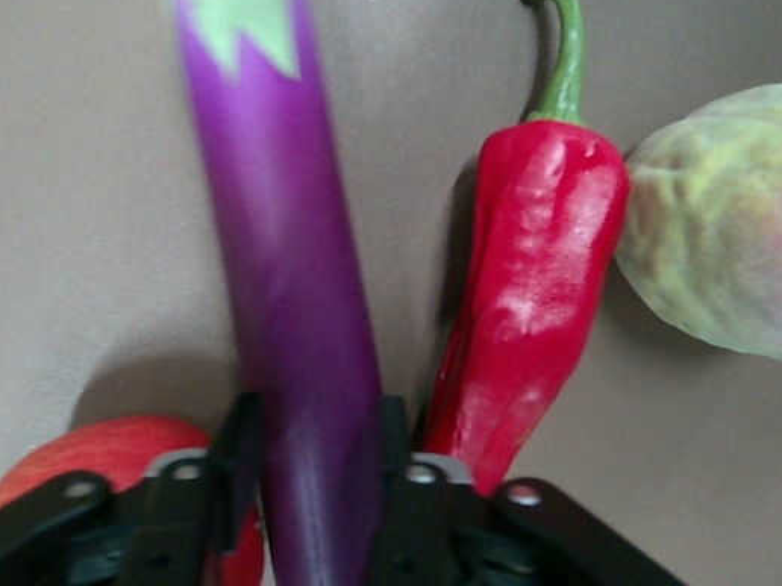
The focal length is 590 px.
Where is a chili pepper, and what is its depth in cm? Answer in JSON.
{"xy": [553, 183], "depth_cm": 15.5}
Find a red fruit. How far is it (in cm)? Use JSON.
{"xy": [118, 448], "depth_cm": 14.4}
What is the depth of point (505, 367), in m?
0.155
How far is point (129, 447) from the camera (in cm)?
14.4
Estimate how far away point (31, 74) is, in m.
0.178
